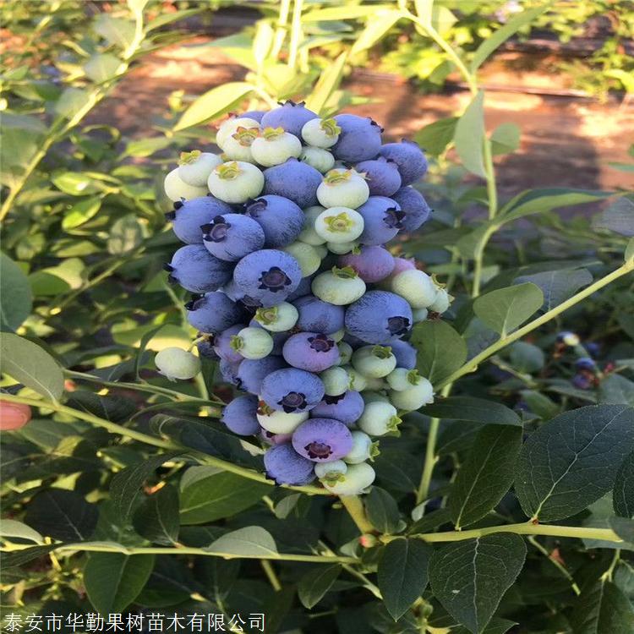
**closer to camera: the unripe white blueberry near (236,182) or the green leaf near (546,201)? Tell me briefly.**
The unripe white blueberry, by the look of it.

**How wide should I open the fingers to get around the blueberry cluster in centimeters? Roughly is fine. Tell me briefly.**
I'd estimate 6 cm.

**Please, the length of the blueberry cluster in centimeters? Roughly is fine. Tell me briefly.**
Somewhere around 10 cm.

